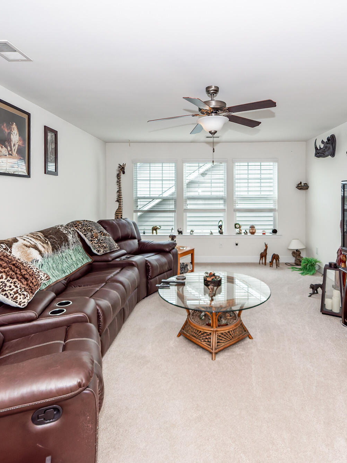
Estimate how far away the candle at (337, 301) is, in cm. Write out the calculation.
Endpoints: (336, 289), (336, 313)
Real size ≈ 29.4 cm
Size in pixels = 313 - 289 = 24 px
Focal length ≈ 230 px
Distance from the camera = focal length * real size / size in pixels = 230 * 29.4 / 24 = 281.8 cm
